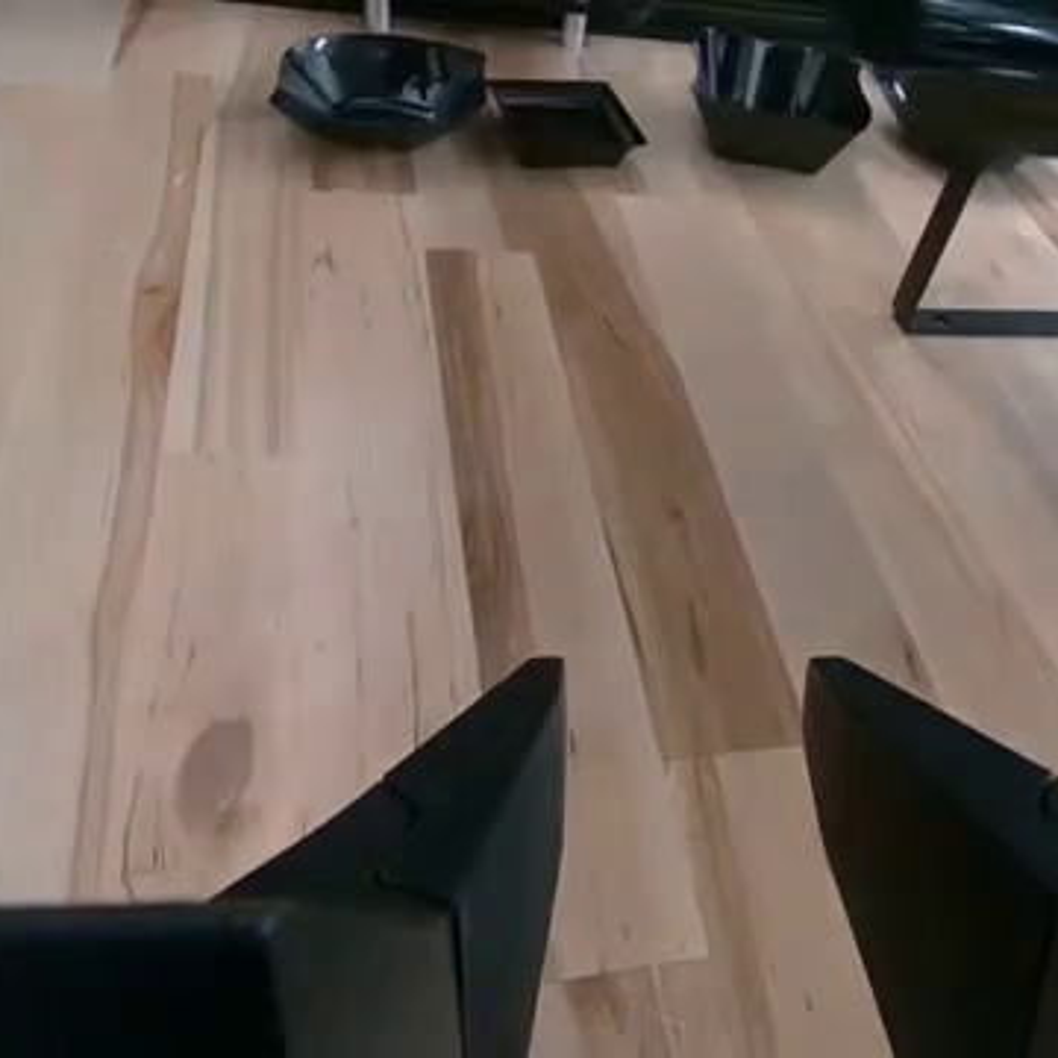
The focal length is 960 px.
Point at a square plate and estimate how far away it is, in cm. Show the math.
Location: (568, 121)
Edges: (504, 123), (636, 123)
Span in pixels = 636 - 504 = 132 px
Actual span ≈ 6.3 cm
Distance from the camera = focal length × actual span / span in pixels = 960 × 6.3 / 132 = 45.8 cm
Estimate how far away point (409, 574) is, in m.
0.275
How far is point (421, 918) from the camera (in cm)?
5.4
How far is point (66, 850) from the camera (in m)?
0.210
